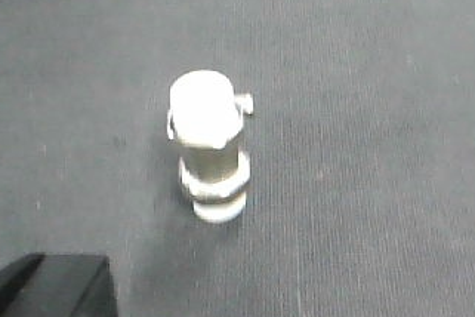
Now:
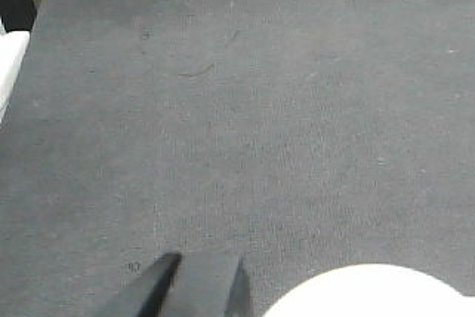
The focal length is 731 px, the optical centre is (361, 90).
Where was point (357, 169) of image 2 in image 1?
[382, 67]
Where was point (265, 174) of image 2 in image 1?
[277, 58]
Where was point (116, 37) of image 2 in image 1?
out of view
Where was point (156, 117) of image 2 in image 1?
out of view
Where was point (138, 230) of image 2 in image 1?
[128, 103]
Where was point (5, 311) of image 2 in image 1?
out of view
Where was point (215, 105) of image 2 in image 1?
out of view
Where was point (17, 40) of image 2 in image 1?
out of view
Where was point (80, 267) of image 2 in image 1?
[58, 137]
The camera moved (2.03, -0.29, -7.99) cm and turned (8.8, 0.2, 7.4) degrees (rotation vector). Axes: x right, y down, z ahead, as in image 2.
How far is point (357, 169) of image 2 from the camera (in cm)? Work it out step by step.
Match in image 1: (382, 67)
Lens distortion: small
Without the rotation = (382, 67) rotated by (-8.8, -0.2, -7.4) degrees = (384, 177)
Shift in x = 384 - 357 = 27 px
Pixels from centre = 384 - 361 = 23 px
Depth = (focal length * move right - pixels from centre * move ahead) / shift = (731 * 2.03 - 23 * (-7.99)) / 27 = (1483.93 - (-183.77)) / 27 = 1667.7 / 27 = 61.8 cm
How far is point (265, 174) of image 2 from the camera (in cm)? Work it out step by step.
Match in image 1: (277, 58)
Lens distortion: small
Without the rotation = (277, 58) rotated by (-8.8, -0.2, -7.4) degrees = (278, 182)
Shift in x = 278 - 265 = 13 px
Pixels from centre = 278 - 361 = -83 px
Depth = (focal length * move right - pixels from centre * move ahead) / shift = (731 * 2.03 - (-83) * (-7.99)) / 13 = (1483.93 - 663.17) / 13 = 820.76 / 13 = 63.1 cm
